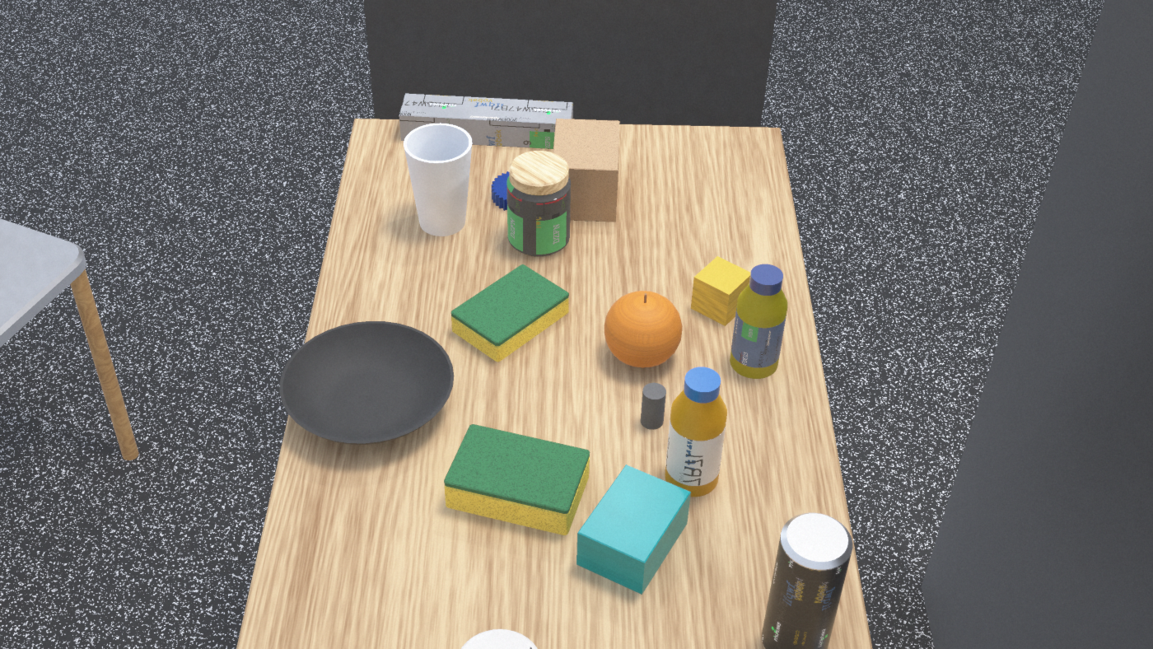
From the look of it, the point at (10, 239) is 7.1 feet from the camera.
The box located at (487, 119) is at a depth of 5.2 feet.
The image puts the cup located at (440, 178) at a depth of 4.6 feet.
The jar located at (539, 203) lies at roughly 4.6 feet from the camera.
